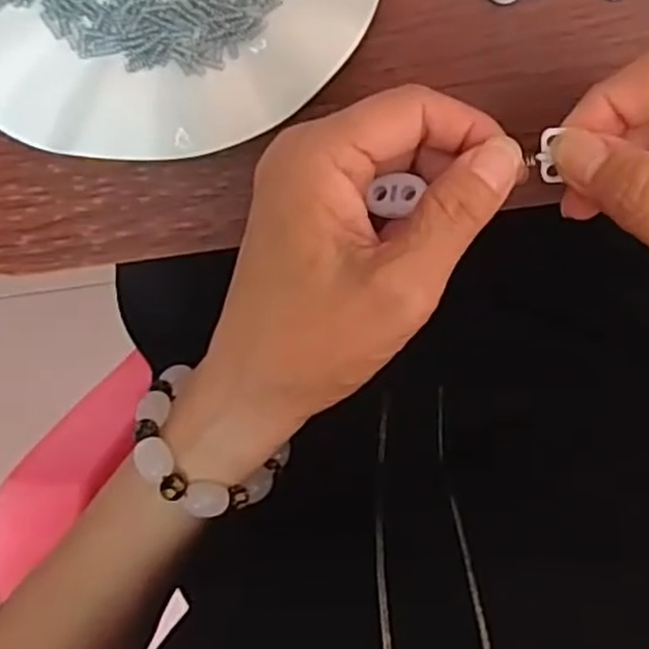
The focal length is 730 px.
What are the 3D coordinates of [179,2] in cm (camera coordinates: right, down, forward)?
(-5.5, -12.6, 28.3)

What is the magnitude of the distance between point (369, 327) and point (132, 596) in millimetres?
137

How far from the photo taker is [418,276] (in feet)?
0.685

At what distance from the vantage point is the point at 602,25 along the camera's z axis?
10.68 inches

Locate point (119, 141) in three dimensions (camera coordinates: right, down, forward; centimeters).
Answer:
(-7.5, -7.0, 28.4)

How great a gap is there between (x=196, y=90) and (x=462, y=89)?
107 mm

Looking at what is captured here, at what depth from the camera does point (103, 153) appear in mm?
284

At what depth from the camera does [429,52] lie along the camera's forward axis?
0.286m

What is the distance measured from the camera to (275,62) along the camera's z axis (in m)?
0.275

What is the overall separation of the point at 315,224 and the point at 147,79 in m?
0.120

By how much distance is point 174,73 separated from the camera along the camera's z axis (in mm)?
287

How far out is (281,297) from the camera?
21.4cm

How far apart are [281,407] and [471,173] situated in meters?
0.091

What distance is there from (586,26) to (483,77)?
47mm

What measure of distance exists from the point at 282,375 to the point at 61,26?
0.172m

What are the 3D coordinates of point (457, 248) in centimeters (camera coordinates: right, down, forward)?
(4.1, -2.4, 21.6)

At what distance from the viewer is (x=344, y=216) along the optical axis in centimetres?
21.7

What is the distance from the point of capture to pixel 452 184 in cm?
21.6
